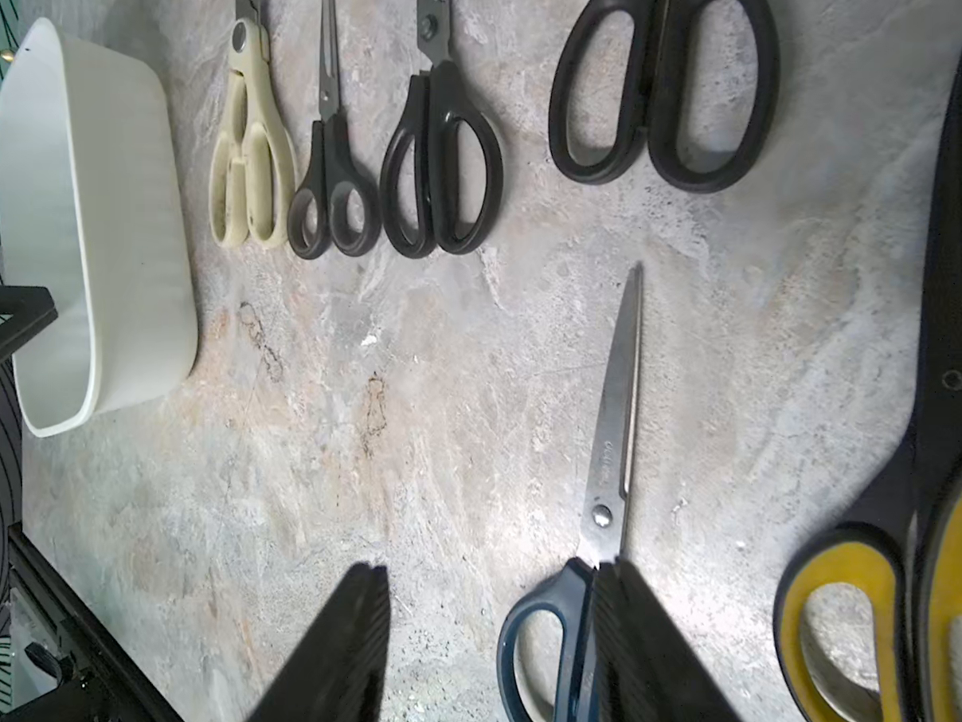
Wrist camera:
Operator: To place a cup beside the yellow-black scissors @ (905, 547) on the side away from the small black scissors @ (437, 109), should it go left or right of the yellow-black scissors @ (905, 547) in the image?
Robot: Right.
Operator: In which direction, rightward or leftward from the camera, would a sideways sweep of the small black scissors @ (437, 109) bring it into contact with the yellow-black scissors @ (905, 547)?
Robot: Rightward.
Operator: Reading the image line by line, starting at the top like a page of text, which of the blue-handled scissors @ (565, 598) or the small black scissors @ (437, 109) comes earlier?
Robot: The small black scissors.
Operator: If the camera fired its flash, would the yellow-black scissors @ (905, 547) catch less of that light than the small black scissors @ (437, 109)?
Robot: No.
